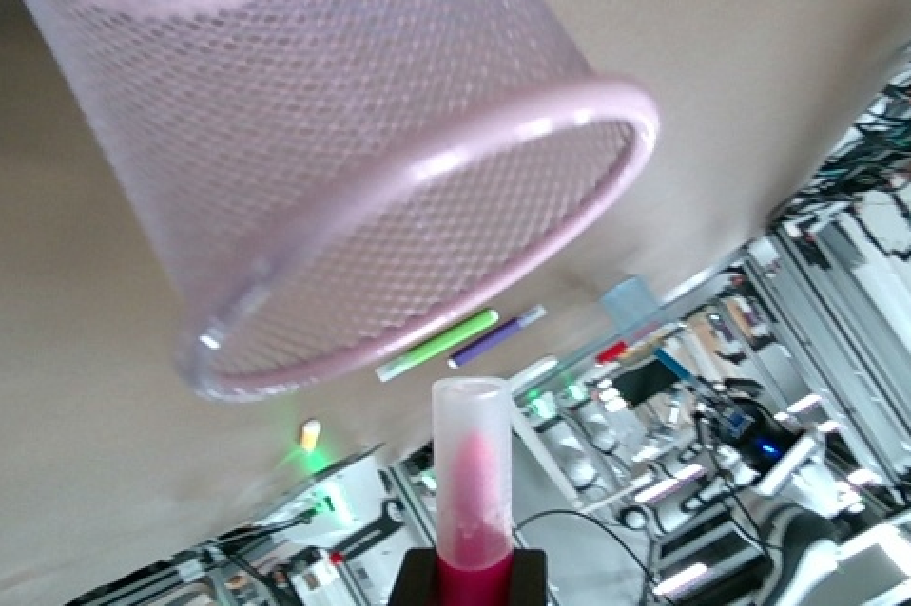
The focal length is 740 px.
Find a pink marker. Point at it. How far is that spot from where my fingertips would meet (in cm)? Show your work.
Where the fingertips would meet: pixel (473, 590), depth ≈ 16.4 cm
Pink marker: pixel (472, 407), depth ≈ 14.2 cm
Ahead = object depth − fingertip depth = 14.2 − 16.4 = -2.2 cm
Right of the fingertips ≈ 0.1 cm
Down from the fingertips ≈ -4.4 cm
Straight-line distance = √(ahead² + right² + down²) = √((-2.2)² + 0.1² + (-4.4)²) = 4.9 cm
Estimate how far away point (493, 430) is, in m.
0.14
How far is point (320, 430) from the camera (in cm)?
91.6
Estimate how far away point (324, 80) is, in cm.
9.8
